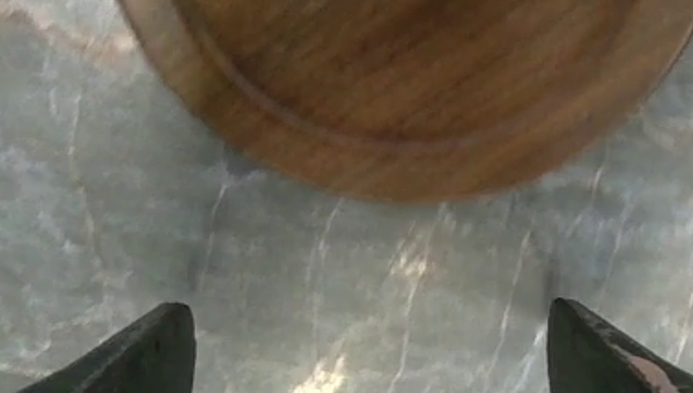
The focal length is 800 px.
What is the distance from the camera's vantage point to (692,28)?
0.118 m

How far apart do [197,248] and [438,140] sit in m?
0.051

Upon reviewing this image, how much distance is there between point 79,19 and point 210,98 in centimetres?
2.5

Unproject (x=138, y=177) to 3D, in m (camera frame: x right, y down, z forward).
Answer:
(-0.037, -0.003, 0.144)

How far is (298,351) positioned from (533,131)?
0.220 feet

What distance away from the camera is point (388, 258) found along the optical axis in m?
0.148

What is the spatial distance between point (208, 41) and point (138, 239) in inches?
1.75

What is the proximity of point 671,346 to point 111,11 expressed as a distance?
12.0 cm

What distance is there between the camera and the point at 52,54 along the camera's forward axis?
5.28 inches

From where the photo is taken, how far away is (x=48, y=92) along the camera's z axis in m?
0.138

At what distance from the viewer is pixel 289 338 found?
160mm

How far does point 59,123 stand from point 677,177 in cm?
10.7

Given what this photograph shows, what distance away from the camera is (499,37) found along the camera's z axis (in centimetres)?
12.2

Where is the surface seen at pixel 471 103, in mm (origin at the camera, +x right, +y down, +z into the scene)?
(20, -15, 127)

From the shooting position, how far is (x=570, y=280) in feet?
0.482

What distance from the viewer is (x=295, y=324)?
0.158 m

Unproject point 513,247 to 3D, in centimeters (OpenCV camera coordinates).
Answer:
(3.1, 0.9, 14.4)

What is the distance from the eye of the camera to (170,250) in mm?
151
